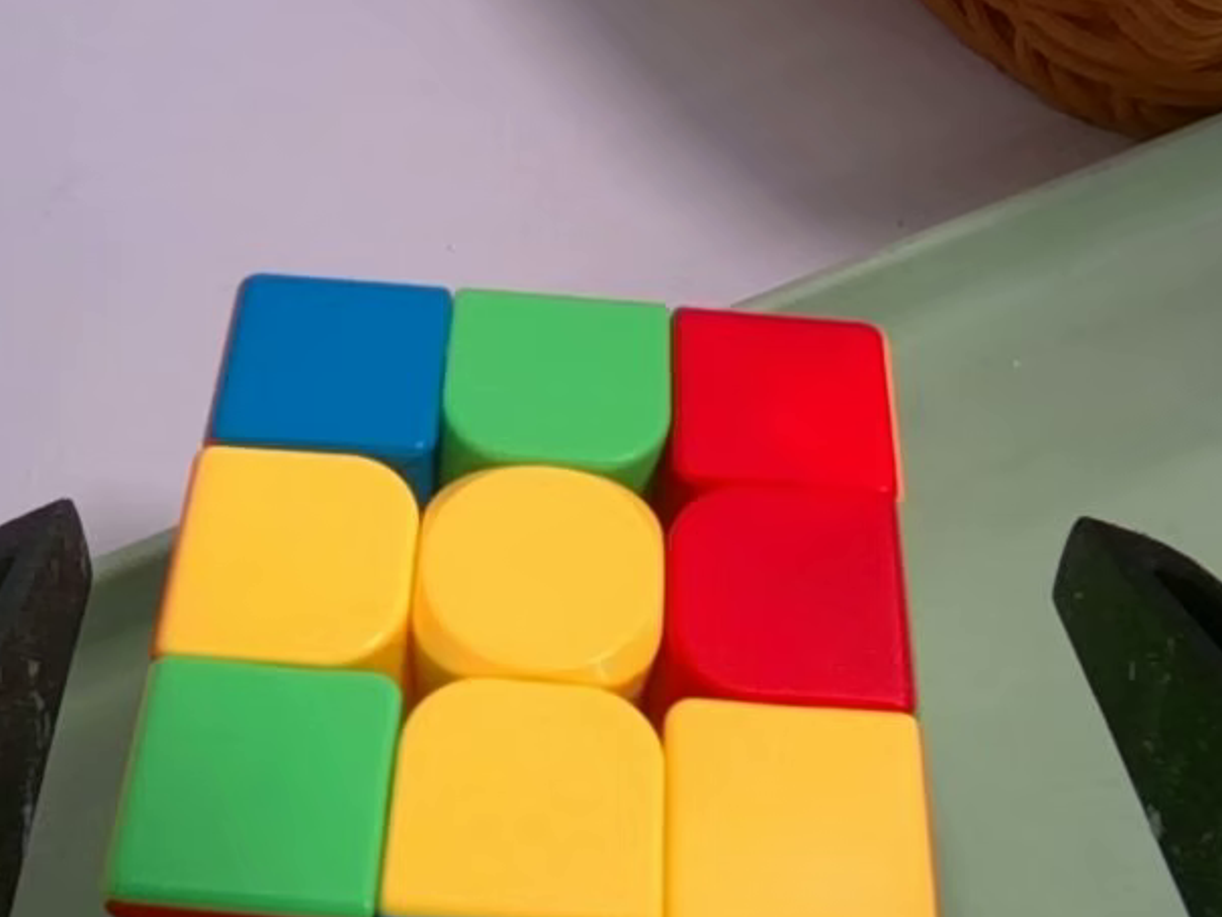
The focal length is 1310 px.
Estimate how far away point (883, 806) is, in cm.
9.0
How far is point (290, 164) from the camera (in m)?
0.207
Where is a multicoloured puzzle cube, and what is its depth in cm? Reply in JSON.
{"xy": [520, 839], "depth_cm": 8.8}
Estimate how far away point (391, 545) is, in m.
0.099
